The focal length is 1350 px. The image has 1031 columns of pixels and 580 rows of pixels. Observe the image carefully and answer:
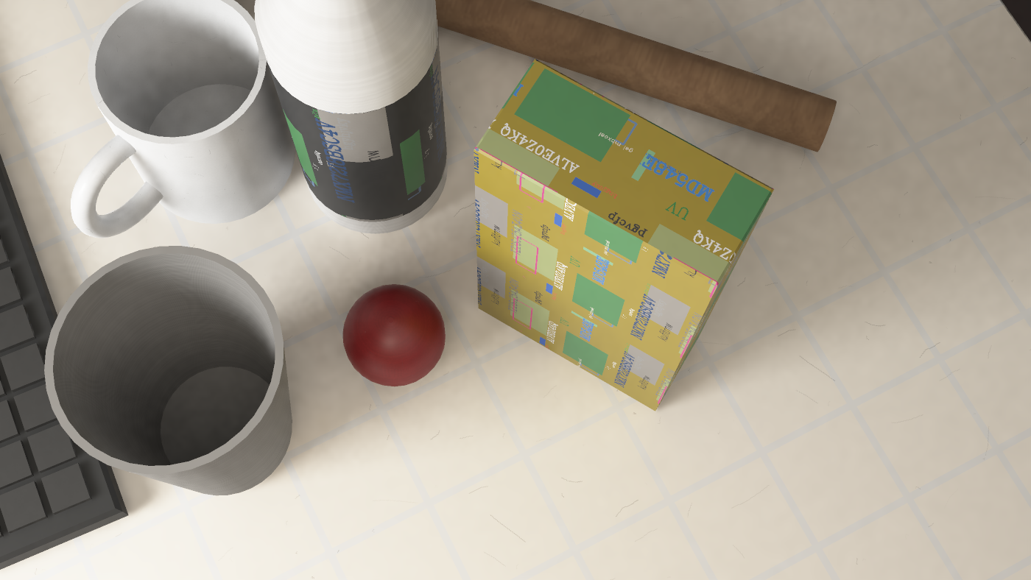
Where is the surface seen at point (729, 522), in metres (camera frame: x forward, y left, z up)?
(0.579, -0.091, -0.100)

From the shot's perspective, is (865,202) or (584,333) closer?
(584,333)

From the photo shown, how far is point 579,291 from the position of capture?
1.676ft

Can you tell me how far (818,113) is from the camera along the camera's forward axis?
0.614 meters

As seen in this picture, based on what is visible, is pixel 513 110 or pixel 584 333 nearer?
pixel 513 110

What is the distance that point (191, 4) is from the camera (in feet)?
1.863

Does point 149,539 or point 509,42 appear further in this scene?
point 509,42

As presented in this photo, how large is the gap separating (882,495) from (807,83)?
19.9cm

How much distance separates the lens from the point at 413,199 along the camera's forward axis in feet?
1.954

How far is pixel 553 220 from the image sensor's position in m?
0.461

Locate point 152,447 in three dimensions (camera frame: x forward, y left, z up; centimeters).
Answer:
(56.6, 15.2, -6.6)

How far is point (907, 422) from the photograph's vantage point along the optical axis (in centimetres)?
59.5

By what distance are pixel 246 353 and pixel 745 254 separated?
228 mm

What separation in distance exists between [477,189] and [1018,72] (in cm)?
31.7

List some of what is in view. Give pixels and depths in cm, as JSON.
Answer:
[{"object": "ball", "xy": [394, 335], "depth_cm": 55.8}, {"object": "mug", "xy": [179, 95], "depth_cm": 63.4}]

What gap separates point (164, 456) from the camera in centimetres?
57.6

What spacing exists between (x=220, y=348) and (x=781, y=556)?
25.4 centimetres

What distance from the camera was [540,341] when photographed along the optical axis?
1.965 ft
